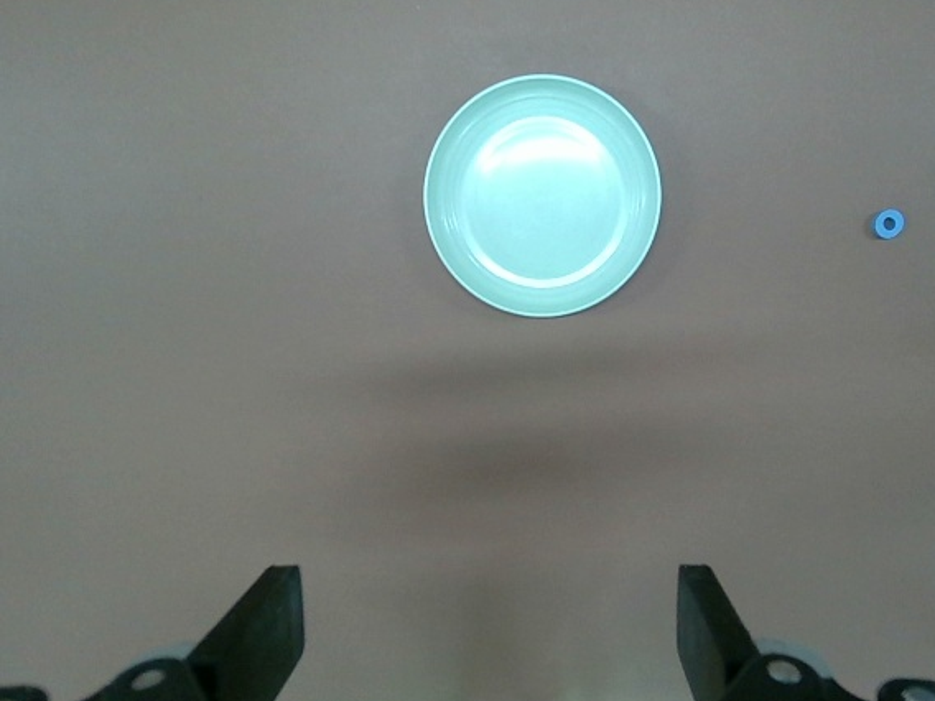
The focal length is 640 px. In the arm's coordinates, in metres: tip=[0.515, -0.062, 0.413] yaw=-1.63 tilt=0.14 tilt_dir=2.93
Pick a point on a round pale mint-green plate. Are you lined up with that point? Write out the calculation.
Round pale mint-green plate: at (544, 186)
Spot straight below the gripper: (529, 305)
Offset right in the picture ≈ 0.013 m
Offset up in the picture ≈ 0.101 m
Picture right, in the arm's axes = (cos(yaw), sin(yaw)) = (cos(-1.63), sin(-1.63)) = (-0.059, -0.998)
Picture up, in the arm's axes = (-sin(yaw), cos(yaw)) = (0.998, -0.059)
Move = offset right × picture right + offset up × picture up = 0.013 × (-0.059, -0.998) + 0.101 × (0.998, -0.059) = (0.100, -0.019) m
Target = tip + move = (0.515, -0.062) + (0.100, -0.019) = (0.615, -0.081) m
Length of the move = √(0.100² + (-0.019)²) = 0.102 m
Lined up (within 0.02 m)? 0.102 ≥ 0.02, so no
